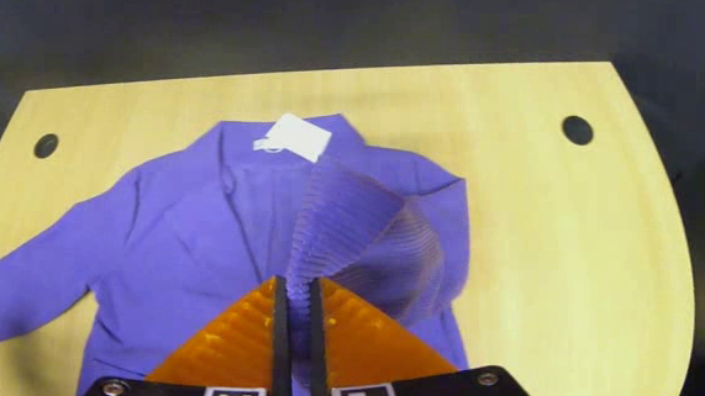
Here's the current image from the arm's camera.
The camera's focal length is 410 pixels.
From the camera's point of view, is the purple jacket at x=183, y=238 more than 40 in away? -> No.
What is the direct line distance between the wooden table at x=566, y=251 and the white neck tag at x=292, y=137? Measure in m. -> 0.384 m.
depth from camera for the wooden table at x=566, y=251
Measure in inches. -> 17.1 in.
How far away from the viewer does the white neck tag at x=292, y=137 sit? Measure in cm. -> 49.3 cm.
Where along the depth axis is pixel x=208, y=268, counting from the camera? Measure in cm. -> 40.7 cm.
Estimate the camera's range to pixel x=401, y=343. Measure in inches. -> 4.3 in.
